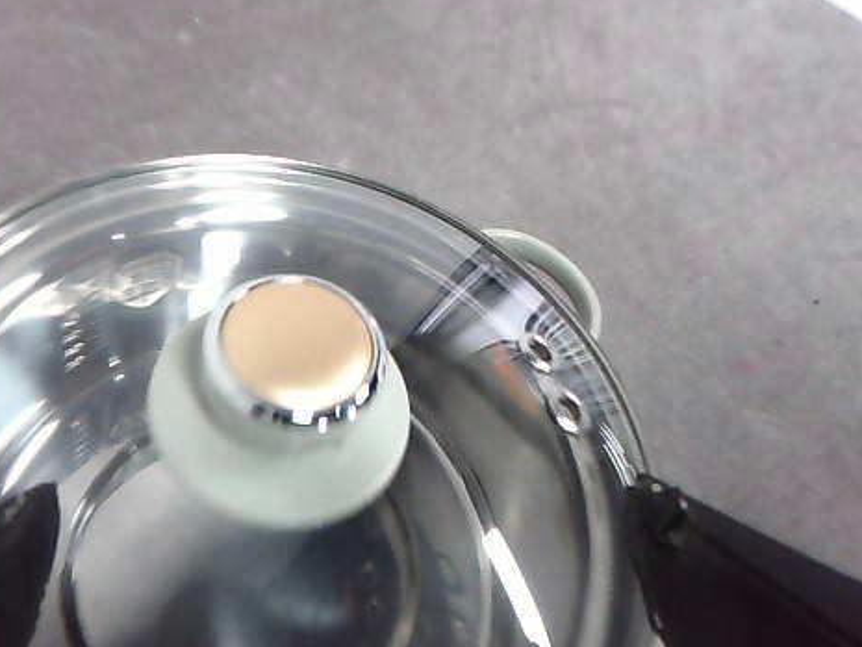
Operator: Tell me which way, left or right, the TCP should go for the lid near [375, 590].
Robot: Right, as far as I can tell.
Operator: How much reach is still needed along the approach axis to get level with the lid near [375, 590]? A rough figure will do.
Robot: I'd say 13 cm.
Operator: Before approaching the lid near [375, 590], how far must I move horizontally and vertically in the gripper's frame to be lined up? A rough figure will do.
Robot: Move 1 cm to the right and 12 cm down.
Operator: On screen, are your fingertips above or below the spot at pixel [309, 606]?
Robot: In the picture, the fingertips are above the spot at pixel [309, 606].
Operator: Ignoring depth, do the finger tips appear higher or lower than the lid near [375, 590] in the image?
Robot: In the image, the finger tips appear higher than the lid near [375, 590].
